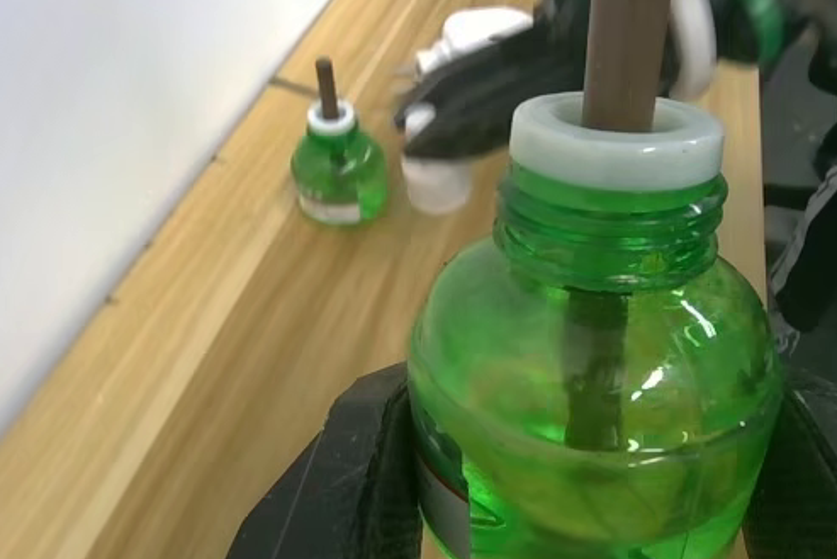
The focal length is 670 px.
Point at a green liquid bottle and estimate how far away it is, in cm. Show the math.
Position in the image: (340, 165)
Opposite edges: (338, 102), (338, 225)
Apparent size = 225 − 102 = 123 px
Physical size ≈ 6.2 cm
Distance = focal length × physical size / apparent size = 670 × 6.2 / 123 = 33.8 cm
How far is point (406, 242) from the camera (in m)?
0.36
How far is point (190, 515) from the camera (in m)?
0.26
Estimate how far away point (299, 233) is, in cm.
35.7
